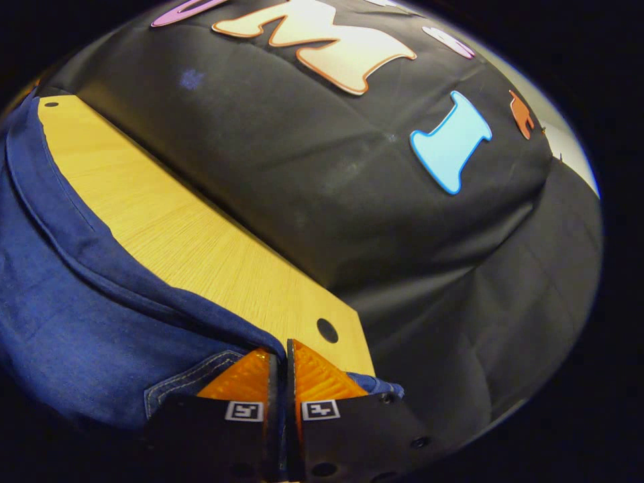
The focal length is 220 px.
Prompt: Does the camera see the surface at (323, 278) at a greater distance than the surface at (446, 322)? Write 1 for yes and 0 for no.
Response: 0

Prompt: So how far away from us is the surface at (384, 295) in this picture? Use meters. Just the number.
Response: 0.546

Prompt: Now find how far the surface at (286, 255) is from the surface at (446, 322). Use meters. Just the number.
Response: 0.559

Prompt: Could you estimate how far the surface at (428, 290) is from the camera? Use meters. Just the number.
Response: 0.572

Prompt: What's the distance from my viewpoint to the surface at (431, 200)? Use meters. Just the number.
Response: 0.388

Prompt: Measure the surface at (384, 295) to the surface at (431, 150), straight line. Use meters. Just the number.
Response: 0.413

Prompt: Work out how far the surface at (431, 150) is from the camera's viewpoint. Use meters. Just the number.
Response: 0.331

